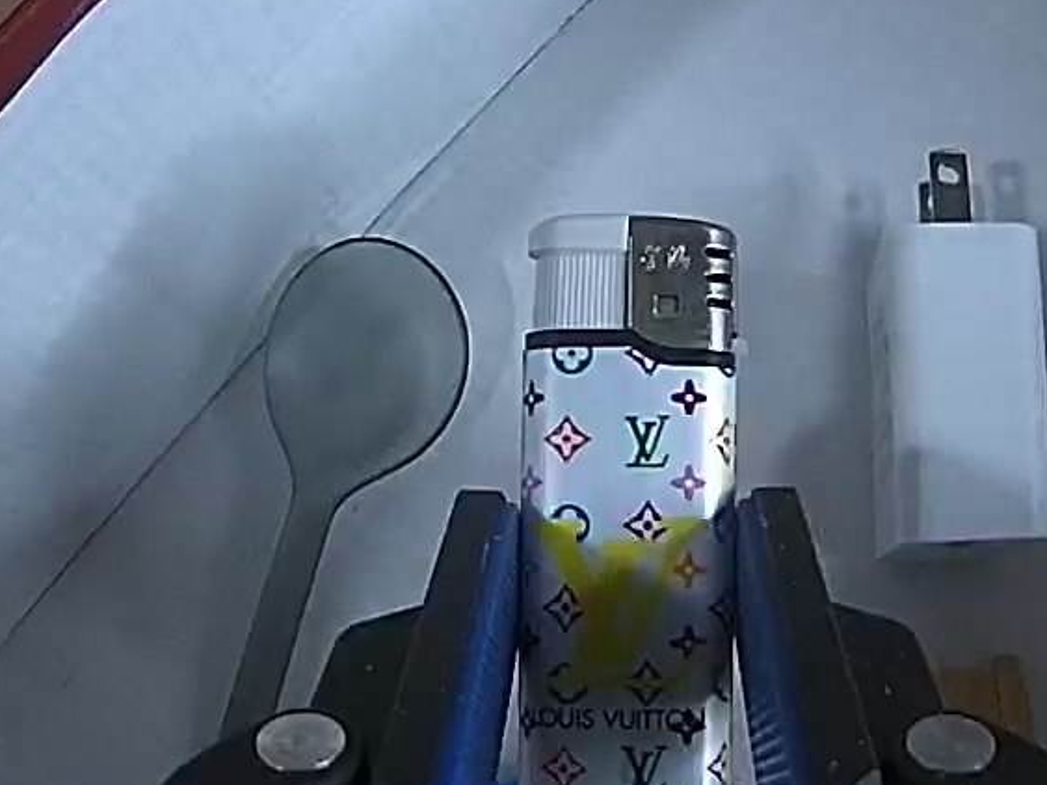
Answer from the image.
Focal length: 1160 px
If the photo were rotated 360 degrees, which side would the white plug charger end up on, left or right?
Right.
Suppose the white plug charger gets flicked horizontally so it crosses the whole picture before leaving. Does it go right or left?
Left.
